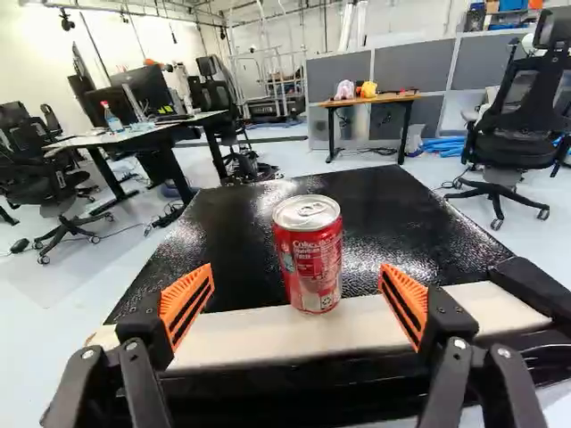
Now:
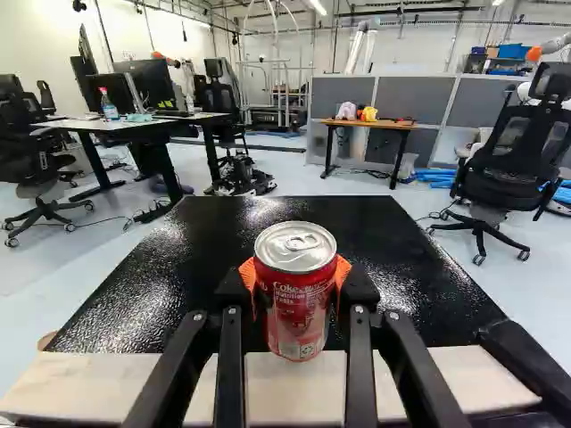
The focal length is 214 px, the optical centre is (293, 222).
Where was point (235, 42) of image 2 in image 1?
[223, 36]
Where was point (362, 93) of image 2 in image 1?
[359, 68]
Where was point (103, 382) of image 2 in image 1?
hidden
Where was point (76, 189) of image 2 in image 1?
[94, 203]
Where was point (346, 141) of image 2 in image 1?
[348, 121]
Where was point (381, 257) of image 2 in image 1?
[392, 219]
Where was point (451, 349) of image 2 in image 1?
[463, 285]
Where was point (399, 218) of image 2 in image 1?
[406, 183]
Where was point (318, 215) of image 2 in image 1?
[327, 191]
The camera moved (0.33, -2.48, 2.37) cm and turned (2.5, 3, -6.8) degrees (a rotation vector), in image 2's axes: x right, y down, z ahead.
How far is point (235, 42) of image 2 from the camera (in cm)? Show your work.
Match in image 1: (223, 36)
Lens distortion: small
Corrected for the turn = (223, 36) rotated by (-2.5, -3, 6.8) degrees = (235, 42)
Parallax in x = 235 - 235 = 0 px, too small to triangulate
Estimated depth ≈ 626.3 cm
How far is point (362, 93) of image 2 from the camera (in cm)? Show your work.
Match in image 1: (359, 68)
Lens distortion: small
Corrected for the turn = (359, 68) rotated by (-2.5, -3, 6.8) degrees = (362, 92)
Parallax in y = 92 - 93 = -1 px, too small to triangulate
Estimated depth ≈ 264.1 cm
